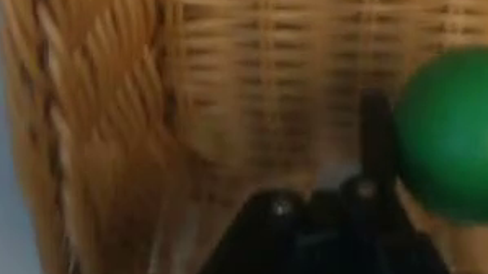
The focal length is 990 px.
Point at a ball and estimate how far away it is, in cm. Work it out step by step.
Pixel: (482, 132)
Edges: (476, 46), (485, 222)
Apparent size = √((485 − 476)² + (222 − 46)²) = 176 px
Real size ≈ 3.6 cm
Distance = focal length × real size ÷ apparent size = 990 × 3.6 ÷ 176 = 20.2 cm
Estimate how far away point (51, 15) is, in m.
0.219
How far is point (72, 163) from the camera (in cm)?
24.1
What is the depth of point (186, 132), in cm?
29.6
